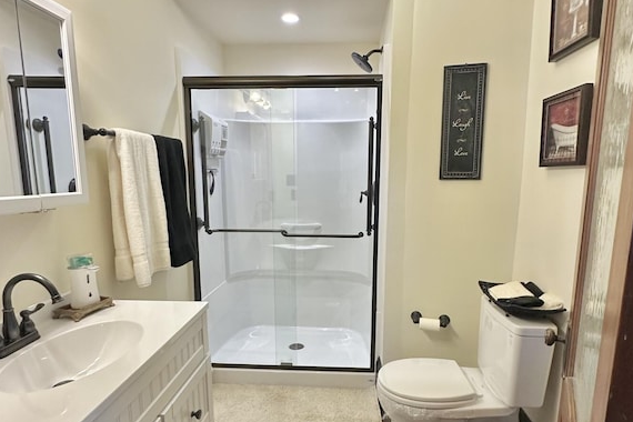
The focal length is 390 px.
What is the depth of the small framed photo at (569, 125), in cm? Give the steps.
Edge pixels: (569, 89), (563, 167)
True size: about 30.4 cm
Size in the image = sqrt((569 - 563)^2 + (167 - 89)^2) = 78 px
Depth = focal length * true size / size in the image = 390 * 30.4 / 78 = 152.0 cm
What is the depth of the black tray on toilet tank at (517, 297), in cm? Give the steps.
Edge pixels: (479, 282), (565, 311)
True size: about 36.3 cm
Size in the image = sqrt((565 - 479)^2 + (311 - 282)^2) = 91 px
Depth = focal length * true size / size in the image = 390 * 36.3 / 91 = 155.6 cm
